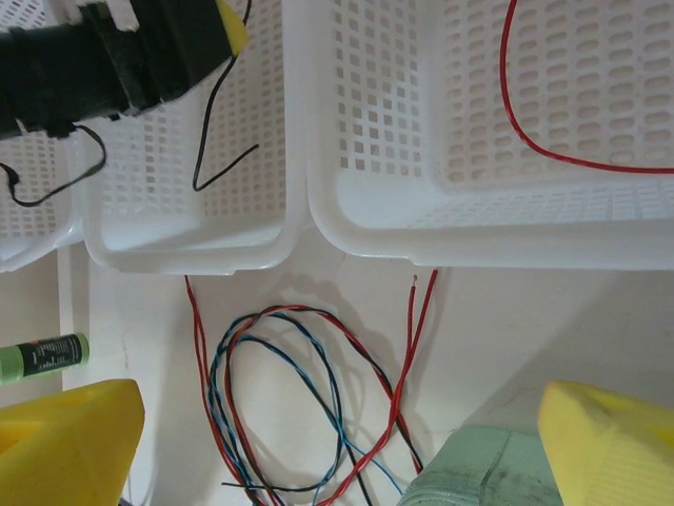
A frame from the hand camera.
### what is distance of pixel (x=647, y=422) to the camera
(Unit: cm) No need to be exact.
About 7 cm.

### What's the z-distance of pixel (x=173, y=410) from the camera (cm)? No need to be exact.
Estimated at 50 cm.

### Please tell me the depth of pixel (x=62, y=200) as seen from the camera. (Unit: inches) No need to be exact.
It's 24 in away.

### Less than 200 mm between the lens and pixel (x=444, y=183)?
no

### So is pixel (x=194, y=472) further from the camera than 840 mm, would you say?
no

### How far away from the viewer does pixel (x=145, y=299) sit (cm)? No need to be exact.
That's 52 cm.

